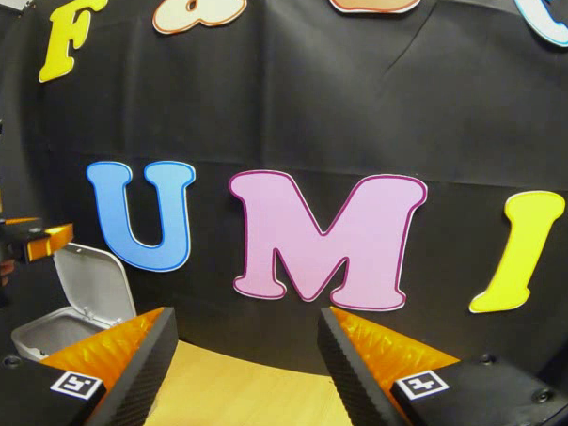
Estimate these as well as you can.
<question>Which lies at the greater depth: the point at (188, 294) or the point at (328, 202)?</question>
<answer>point at (188, 294)</answer>
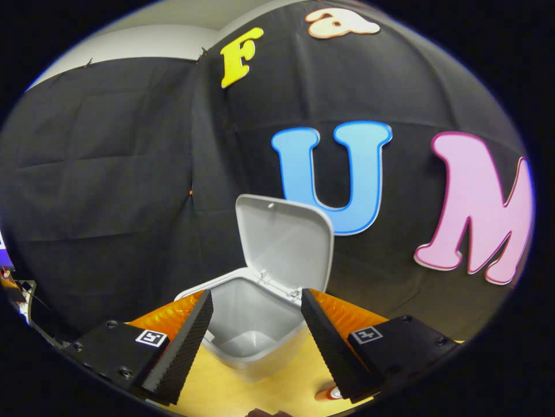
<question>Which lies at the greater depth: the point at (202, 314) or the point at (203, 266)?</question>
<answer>point at (203, 266)</answer>
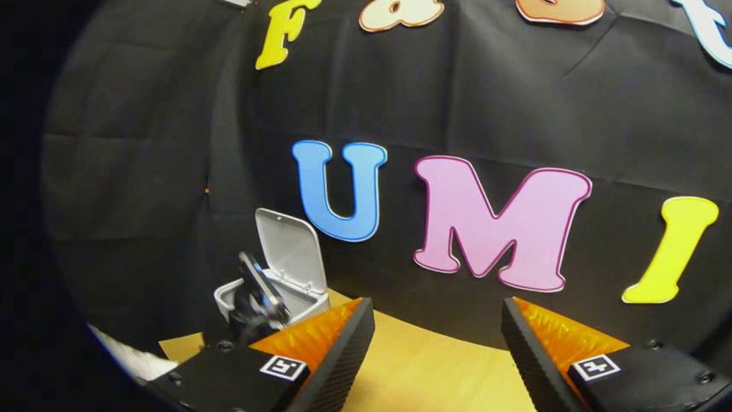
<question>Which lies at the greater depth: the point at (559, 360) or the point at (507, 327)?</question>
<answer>point at (507, 327)</answer>
